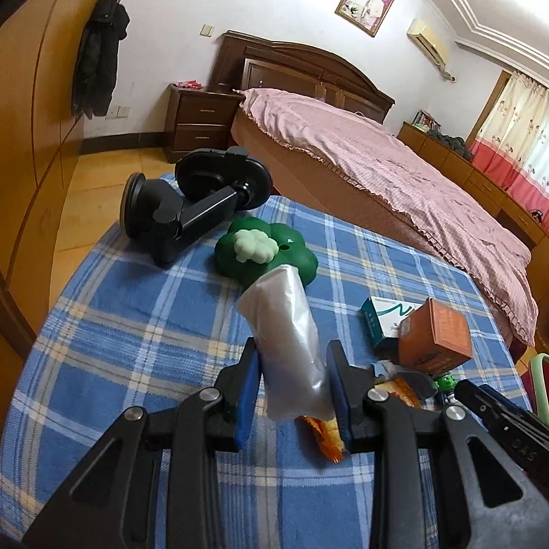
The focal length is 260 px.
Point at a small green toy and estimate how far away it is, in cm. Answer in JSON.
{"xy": [254, 246], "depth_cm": 20.0}
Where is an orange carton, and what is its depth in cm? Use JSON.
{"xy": [435, 342], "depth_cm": 16.5}
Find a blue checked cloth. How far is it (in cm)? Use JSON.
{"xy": [132, 332], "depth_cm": 15.4}
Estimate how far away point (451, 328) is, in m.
0.179
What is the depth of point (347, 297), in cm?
26.1
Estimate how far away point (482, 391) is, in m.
0.152
